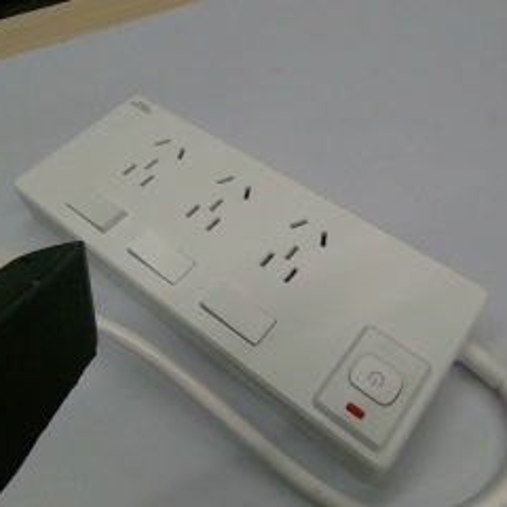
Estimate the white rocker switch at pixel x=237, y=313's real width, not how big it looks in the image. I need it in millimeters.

Looks like 14 millimeters.

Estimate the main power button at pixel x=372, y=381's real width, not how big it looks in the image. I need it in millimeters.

Looks like 13 millimeters.

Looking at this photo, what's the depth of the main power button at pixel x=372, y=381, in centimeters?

The depth is 16.3 centimeters.

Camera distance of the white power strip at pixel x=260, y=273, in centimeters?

Roughly 19.2 centimeters from the viewpoint.

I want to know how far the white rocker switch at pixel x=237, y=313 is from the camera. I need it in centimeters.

Somewhere near 18.1 centimeters.

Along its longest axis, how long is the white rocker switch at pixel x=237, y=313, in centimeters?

3.0 centimeters, roughly.

